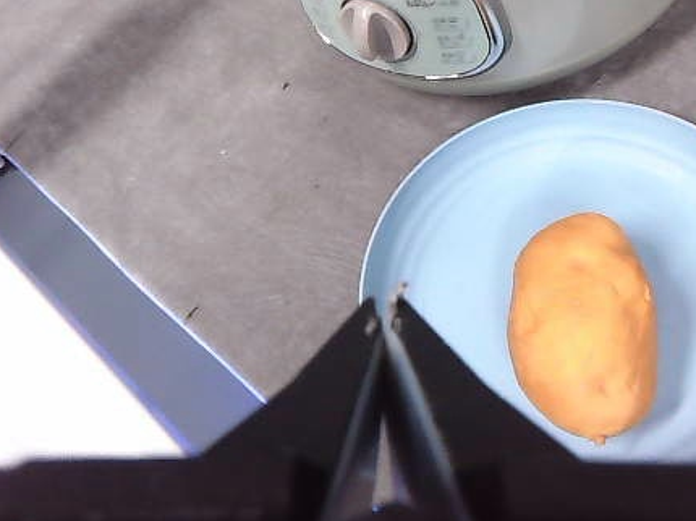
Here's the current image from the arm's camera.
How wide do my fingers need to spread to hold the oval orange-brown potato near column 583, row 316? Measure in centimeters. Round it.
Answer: 6 centimeters.
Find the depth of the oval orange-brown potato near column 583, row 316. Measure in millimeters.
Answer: 290 millimeters.
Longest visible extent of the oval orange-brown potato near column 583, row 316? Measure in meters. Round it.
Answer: 0.09 meters.
